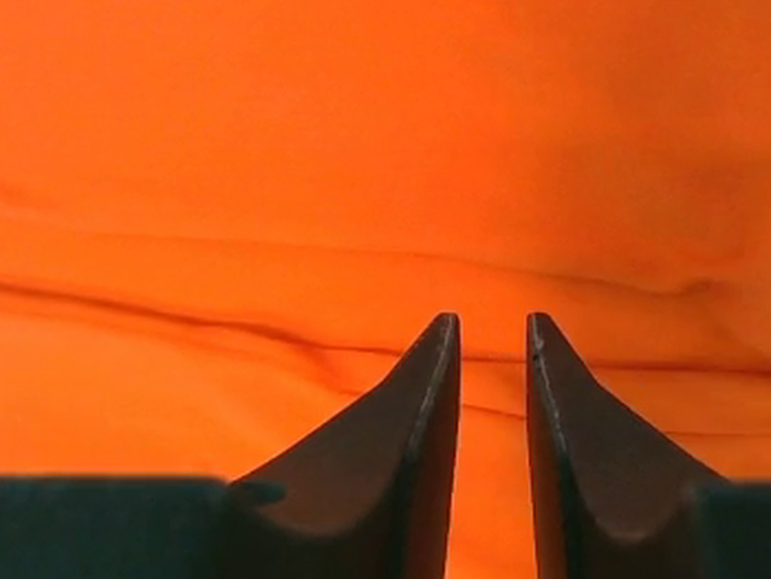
- the orange cloth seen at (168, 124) sideways distance from gripper (cm; positive means right): -8.3
- end effector to the orange cloth axial (cm): 7.8
